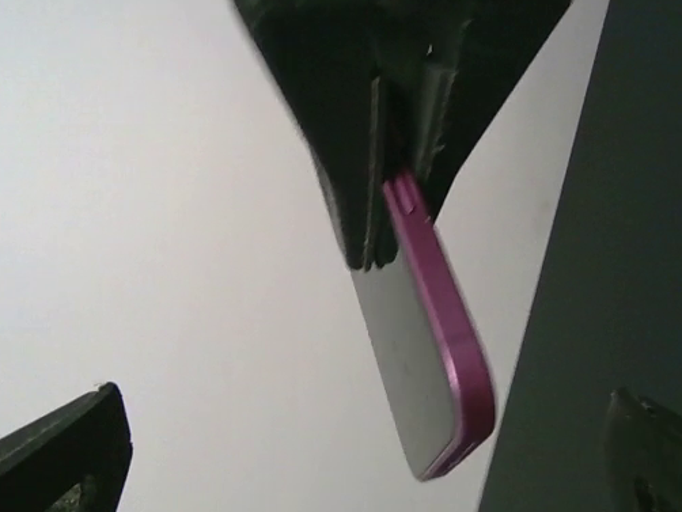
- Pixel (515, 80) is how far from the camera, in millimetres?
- 95 mm.
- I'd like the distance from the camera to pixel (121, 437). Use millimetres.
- 96 mm.
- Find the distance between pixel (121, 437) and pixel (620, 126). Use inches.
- 21.5 in.
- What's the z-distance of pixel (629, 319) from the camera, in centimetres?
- 45.8 cm.
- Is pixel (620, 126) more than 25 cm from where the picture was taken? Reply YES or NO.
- YES.
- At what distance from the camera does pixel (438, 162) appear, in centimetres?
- 10.8 cm.
